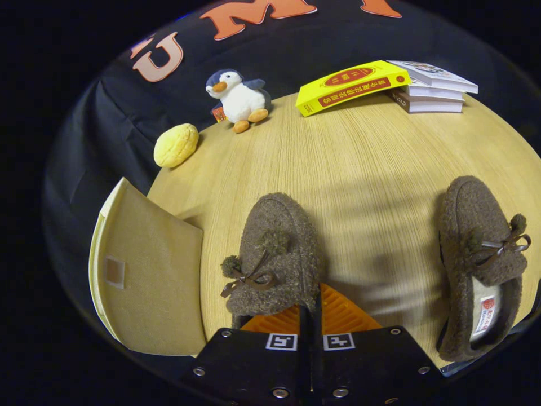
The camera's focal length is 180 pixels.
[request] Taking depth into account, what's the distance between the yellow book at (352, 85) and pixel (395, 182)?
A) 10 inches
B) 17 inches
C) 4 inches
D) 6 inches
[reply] A
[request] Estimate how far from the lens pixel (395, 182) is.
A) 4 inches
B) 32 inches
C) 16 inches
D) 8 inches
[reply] D
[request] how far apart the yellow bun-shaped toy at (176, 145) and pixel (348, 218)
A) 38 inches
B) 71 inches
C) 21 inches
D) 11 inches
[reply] C
